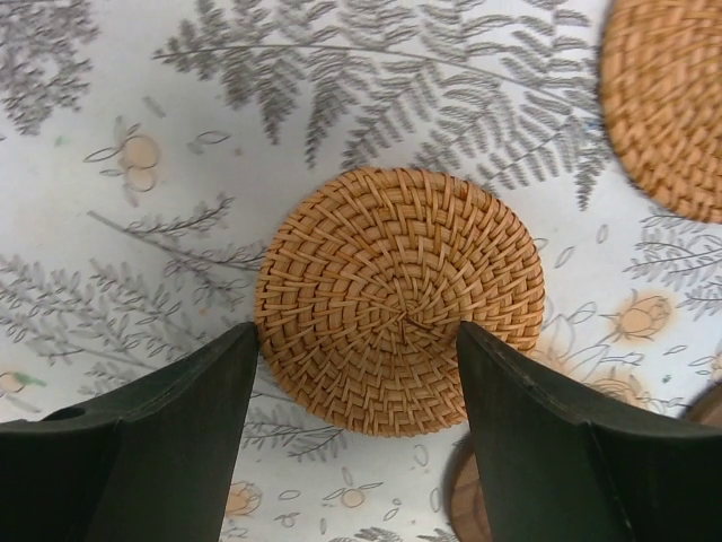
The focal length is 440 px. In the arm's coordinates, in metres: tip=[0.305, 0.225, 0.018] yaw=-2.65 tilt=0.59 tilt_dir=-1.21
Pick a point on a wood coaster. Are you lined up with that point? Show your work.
Wood coaster: pixel (467, 508)
Spot straight below the gripper: (357, 332)
Gap right in the image ≈ 0.045 m
Gap up in the image ≈ -0.082 m
Image right, in the arm's axes = (cos(yaw), sin(yaw)) = (cos(-2.65), sin(-2.65)) = (-0.882, -0.472)
Image up, in the arm's axes = (-sin(yaw), cos(yaw)) = (0.472, -0.882)
Move = gap right * image right + gap up * image up = 0.045 * (-0.882, -0.472) + (-0.082) * (0.472, -0.882) = (-0.078, 0.051) m
New position = tip + move = (0.305, 0.225) + (-0.078, 0.051) = (0.227, 0.276) m
Distance to move = sqrt((-0.078)^2 + 0.051^2) = 0.093 m
Lined up (within 0.02 m)? 0.093 >= 0.02, so no
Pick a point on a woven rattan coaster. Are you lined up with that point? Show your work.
Woven rattan coaster: pixel (392, 256)
Spot straight below the gripper: (357, 332)
Gap right in the image ≈ 0.011 m
Gap up in the image ≈ 0.026 m
Image right, in the arm's axes = (cos(yaw), sin(yaw)) = (cos(-2.65), sin(-2.65)) = (-0.882, -0.472)
Image up, in the arm's axes = (-sin(yaw), cos(yaw)) = (0.472, -0.882)
Move = gap right * image right + gap up * image up = 0.011 * (-0.882, -0.472) + 0.026 * (0.472, -0.882) = (0.003, -0.028) m
New position = tip + move = (0.305, 0.225) + (0.003, -0.028) = (0.308, 0.197) m
Distance to move = sqrt(0.003^2 + (-0.028)^2) = 0.028 m
Lined up (within 0.02 m)? 0.028 >= 0.02, so no
